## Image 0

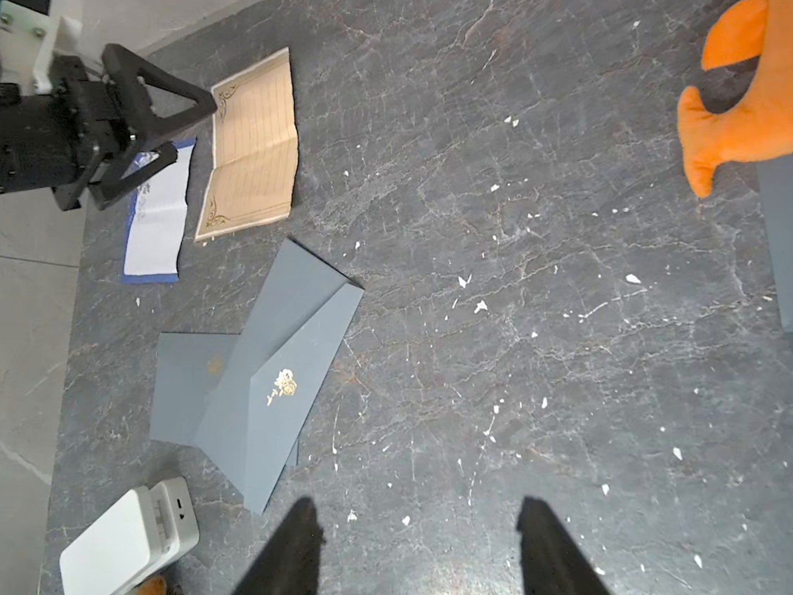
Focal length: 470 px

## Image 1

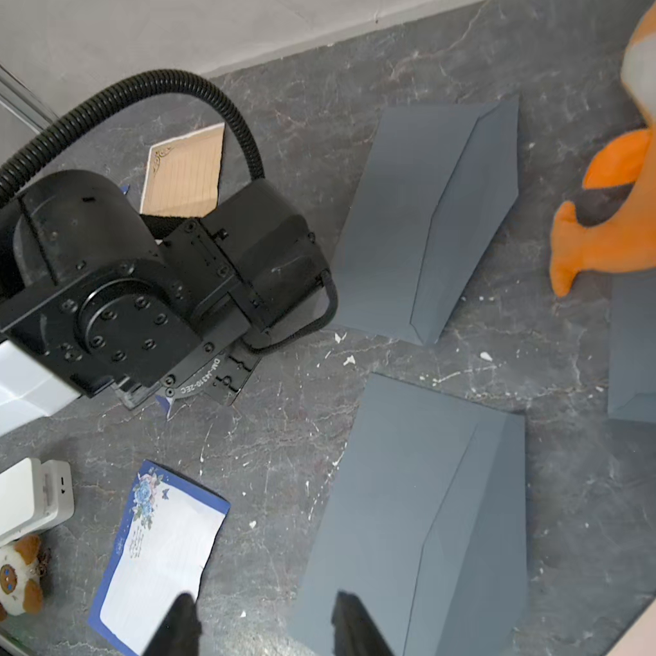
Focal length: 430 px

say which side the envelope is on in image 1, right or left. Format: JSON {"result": "right"}
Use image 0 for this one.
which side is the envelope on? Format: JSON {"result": "left"}
